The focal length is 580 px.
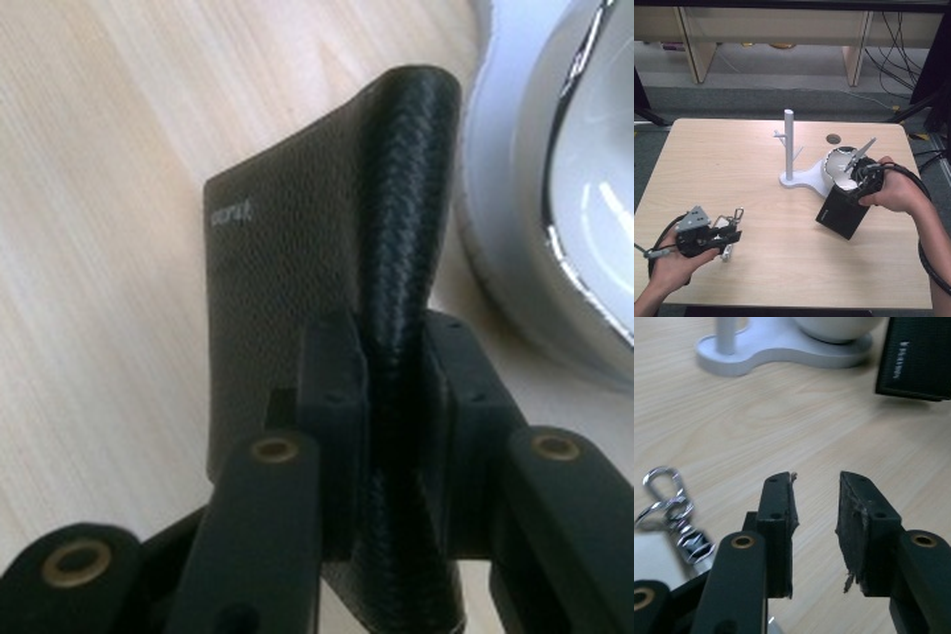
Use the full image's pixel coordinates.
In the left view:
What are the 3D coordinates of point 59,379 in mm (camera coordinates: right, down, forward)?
(-95, 23, 214)

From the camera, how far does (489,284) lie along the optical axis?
204mm

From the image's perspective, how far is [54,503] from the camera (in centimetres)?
21.1

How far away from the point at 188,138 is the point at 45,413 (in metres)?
0.115

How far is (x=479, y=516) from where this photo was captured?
0.076 m

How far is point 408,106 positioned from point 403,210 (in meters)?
0.016

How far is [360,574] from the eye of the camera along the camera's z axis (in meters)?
0.093

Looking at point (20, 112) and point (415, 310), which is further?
point (20, 112)

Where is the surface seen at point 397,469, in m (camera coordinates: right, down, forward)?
(0.013, 0.024, 0.090)

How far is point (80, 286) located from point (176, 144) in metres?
0.065

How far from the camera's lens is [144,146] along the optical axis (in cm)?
21.9

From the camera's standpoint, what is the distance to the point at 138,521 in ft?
0.685

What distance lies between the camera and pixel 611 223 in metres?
0.202

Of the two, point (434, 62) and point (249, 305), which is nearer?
point (249, 305)

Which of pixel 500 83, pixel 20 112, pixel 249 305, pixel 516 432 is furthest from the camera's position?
pixel 20 112

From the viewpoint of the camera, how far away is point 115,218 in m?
0.218

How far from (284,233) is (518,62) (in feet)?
0.394
